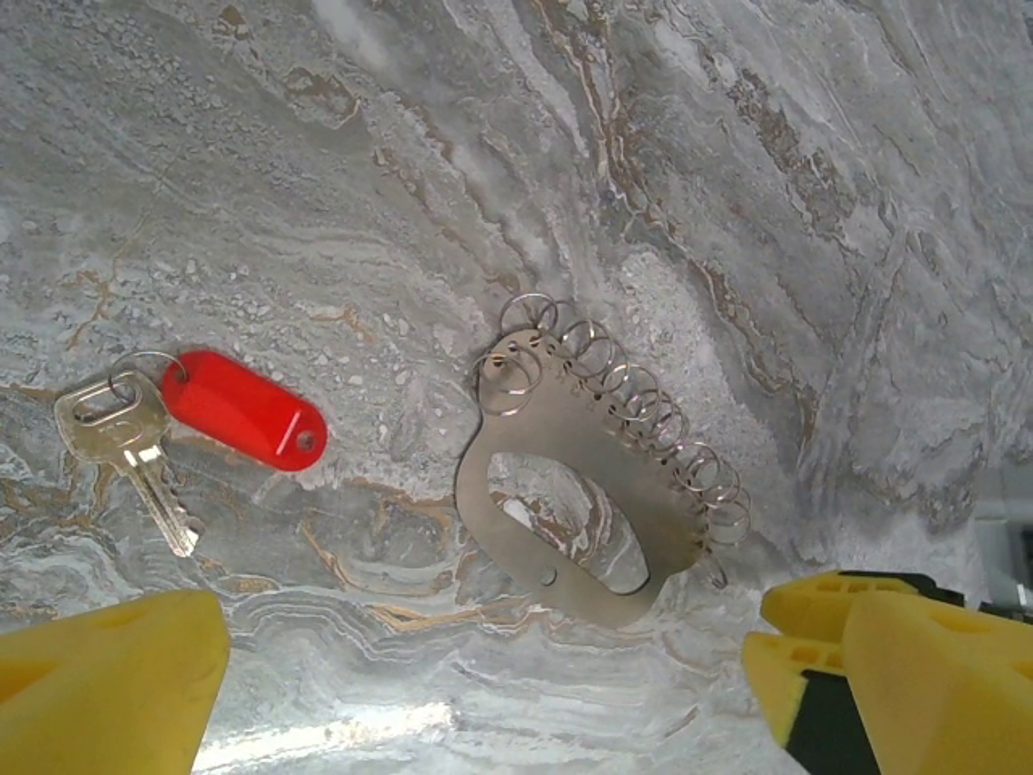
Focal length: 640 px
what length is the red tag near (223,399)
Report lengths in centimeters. It comes to about 4.9 cm.
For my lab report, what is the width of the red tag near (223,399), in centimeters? The red tag near (223,399): about 2.1 cm.
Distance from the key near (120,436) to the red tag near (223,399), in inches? The distance is about 1.1 in.
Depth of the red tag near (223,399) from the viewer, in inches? 7.0 in from the camera.
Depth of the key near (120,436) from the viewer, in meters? The camera is 0.166 m from the key near (120,436).
